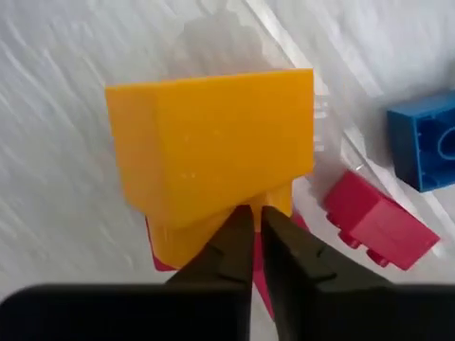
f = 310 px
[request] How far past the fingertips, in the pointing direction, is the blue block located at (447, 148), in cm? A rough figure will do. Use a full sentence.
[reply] The blue block located at (447, 148) lies ahead of the gripper tips, along the gripper axis, by 2 cm.
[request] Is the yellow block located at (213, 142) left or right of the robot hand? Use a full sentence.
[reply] To line up with the yellow block located at (213, 142), the gripper must shift left.
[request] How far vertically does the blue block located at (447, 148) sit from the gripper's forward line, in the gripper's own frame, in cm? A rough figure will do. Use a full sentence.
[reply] On the wrist cam picture, the blue block located at (447, 148) is away from where the fingers aim, vertically, by 2 cm up.
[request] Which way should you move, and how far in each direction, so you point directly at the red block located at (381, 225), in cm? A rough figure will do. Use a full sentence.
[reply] The planar move that aligns the end effector with the red block located at (381, 225) is 5 cm to the right and 1 cm down.
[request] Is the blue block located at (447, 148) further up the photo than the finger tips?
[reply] Yes.
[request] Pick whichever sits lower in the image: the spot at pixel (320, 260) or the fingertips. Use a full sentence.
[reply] The spot at pixel (320, 260) is lower in the image.
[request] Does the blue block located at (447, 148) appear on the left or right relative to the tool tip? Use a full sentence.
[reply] The blue block located at (447, 148) lies to the gripper's right.
